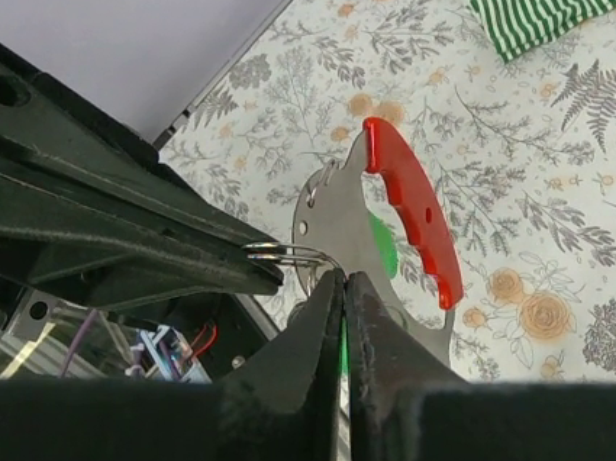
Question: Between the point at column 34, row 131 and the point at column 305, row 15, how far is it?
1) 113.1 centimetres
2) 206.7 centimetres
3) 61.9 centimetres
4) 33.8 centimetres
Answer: 3) 61.9 centimetres

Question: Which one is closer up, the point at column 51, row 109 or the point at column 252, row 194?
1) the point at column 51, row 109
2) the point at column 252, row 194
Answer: 1) the point at column 51, row 109

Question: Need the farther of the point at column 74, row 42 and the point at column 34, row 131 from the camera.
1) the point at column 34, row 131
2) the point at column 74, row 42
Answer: 2) the point at column 74, row 42

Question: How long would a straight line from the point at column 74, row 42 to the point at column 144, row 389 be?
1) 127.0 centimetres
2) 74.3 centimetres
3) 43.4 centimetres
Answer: 2) 74.3 centimetres

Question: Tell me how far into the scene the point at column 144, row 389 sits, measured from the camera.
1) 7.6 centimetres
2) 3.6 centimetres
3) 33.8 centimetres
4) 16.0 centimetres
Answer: 2) 3.6 centimetres

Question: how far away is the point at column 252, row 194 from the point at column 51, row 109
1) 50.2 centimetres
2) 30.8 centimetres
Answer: 1) 50.2 centimetres

